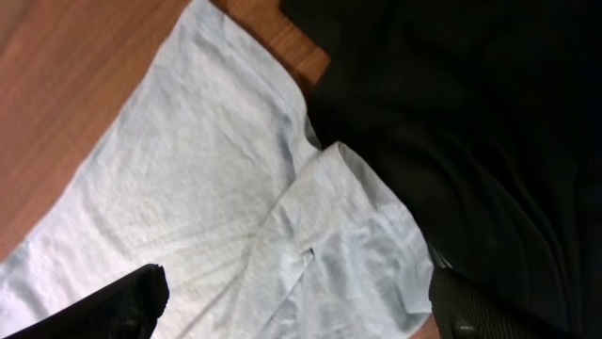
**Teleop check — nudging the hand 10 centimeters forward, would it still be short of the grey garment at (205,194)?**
yes

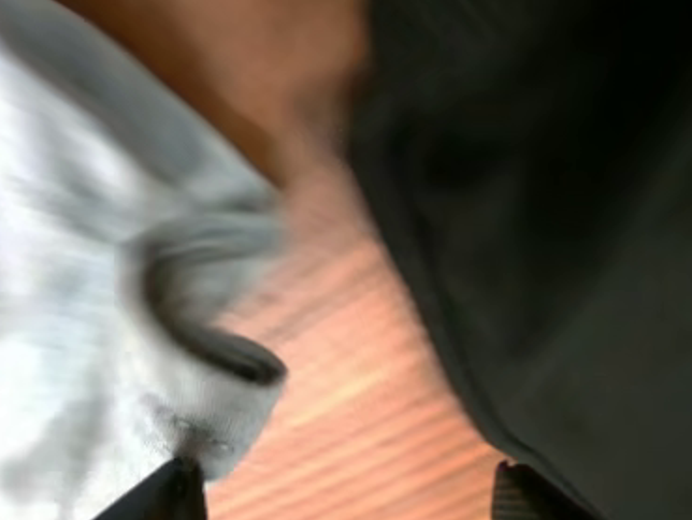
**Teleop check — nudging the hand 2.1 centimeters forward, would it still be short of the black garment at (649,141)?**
yes

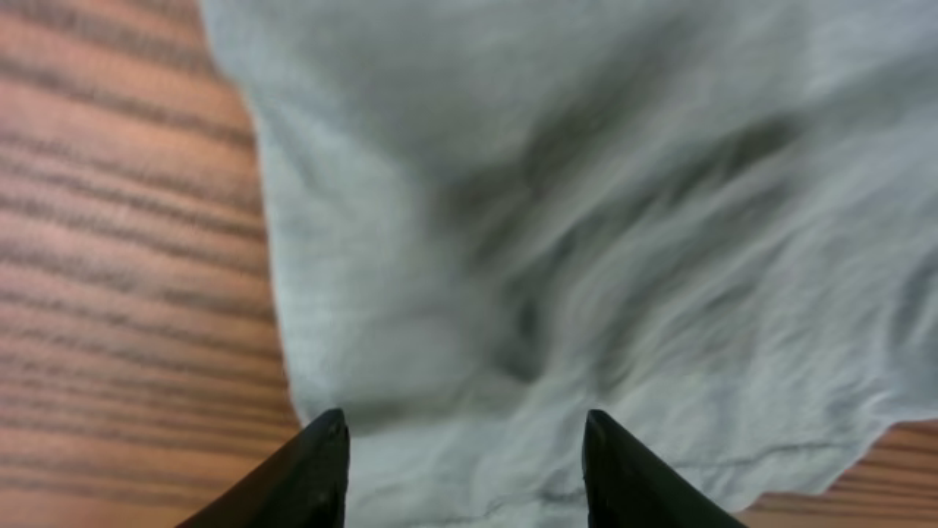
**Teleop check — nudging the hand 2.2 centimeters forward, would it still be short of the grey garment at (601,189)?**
no

